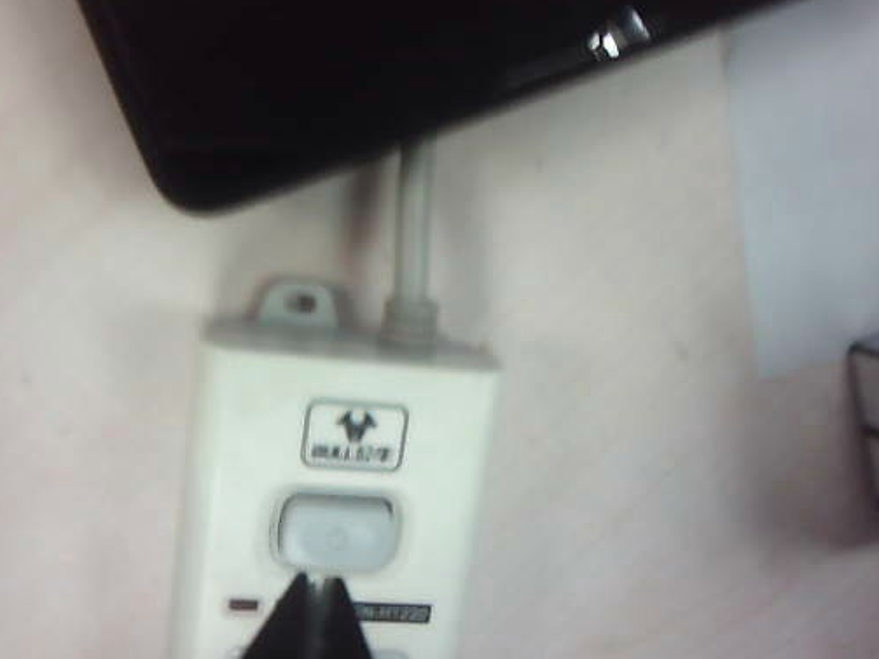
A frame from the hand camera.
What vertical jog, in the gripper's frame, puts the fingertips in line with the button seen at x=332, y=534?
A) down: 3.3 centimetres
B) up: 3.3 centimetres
A
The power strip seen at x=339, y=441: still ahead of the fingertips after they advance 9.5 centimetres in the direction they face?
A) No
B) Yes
A
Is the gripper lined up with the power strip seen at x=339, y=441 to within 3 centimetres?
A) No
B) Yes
B
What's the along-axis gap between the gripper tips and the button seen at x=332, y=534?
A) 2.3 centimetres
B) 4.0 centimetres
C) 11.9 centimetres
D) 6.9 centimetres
B
